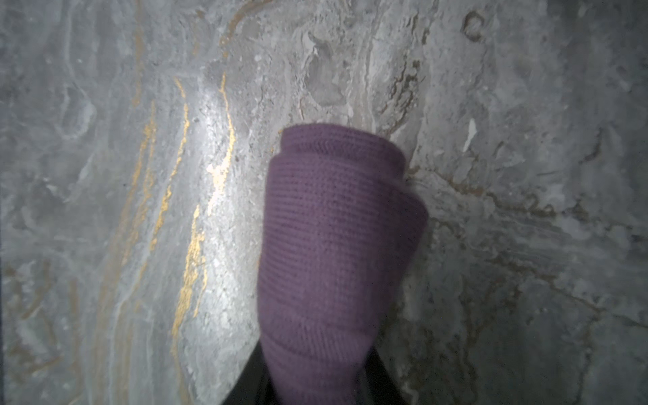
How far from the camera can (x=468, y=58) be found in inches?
4.43

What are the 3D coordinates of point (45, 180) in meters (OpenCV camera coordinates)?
(-0.136, -0.008, 0.115)

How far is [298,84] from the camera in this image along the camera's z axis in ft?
0.373

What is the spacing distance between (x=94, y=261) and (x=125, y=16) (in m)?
0.118

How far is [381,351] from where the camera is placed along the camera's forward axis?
7.1 cm

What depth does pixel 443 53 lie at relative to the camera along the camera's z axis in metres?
0.113

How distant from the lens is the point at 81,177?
114 mm

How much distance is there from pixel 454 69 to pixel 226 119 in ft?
0.380

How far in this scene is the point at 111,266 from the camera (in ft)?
0.369

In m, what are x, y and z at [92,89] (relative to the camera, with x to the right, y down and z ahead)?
(-0.113, -0.052, 0.116)

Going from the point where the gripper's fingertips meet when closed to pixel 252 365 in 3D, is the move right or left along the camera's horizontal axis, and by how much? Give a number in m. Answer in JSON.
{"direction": "left", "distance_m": 0.017}

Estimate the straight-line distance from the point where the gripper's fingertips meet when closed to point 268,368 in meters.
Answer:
0.031

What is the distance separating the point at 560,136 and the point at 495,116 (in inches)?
1.26

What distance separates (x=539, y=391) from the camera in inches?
4.17

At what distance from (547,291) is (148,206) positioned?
0.197 meters

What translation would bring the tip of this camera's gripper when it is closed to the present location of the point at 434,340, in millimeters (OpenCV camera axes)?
(58, 13, 13)

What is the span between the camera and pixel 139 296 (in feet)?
0.366

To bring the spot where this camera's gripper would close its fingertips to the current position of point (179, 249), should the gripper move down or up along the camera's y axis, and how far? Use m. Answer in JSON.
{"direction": "up", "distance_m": 0.027}

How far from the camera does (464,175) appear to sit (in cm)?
11.0

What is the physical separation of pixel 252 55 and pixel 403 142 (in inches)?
3.38

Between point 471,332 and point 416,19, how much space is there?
0.145m

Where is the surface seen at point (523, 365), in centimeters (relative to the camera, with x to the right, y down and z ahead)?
(9.9, 7.4, 10.6)
